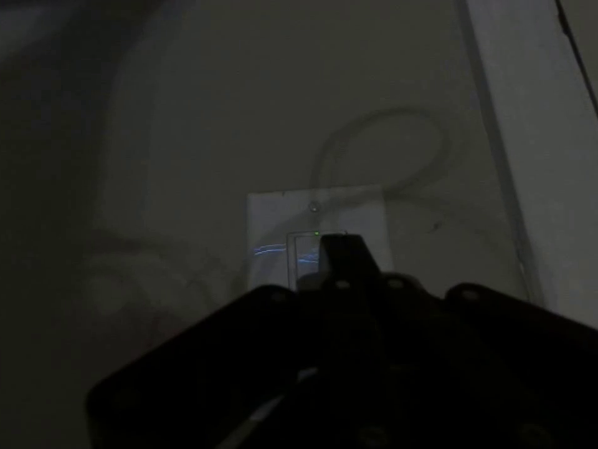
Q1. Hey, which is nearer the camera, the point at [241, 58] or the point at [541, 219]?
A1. the point at [541, 219]

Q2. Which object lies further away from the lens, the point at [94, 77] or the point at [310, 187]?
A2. the point at [94, 77]

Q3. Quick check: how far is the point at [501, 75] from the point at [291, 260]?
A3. 0.183 m

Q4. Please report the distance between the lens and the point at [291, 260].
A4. 0.256 m

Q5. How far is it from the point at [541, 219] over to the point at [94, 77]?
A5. 0.303 m

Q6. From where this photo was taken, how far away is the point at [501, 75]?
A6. 0.304 m

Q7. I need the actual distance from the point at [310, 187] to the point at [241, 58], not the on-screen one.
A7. 0.114 m

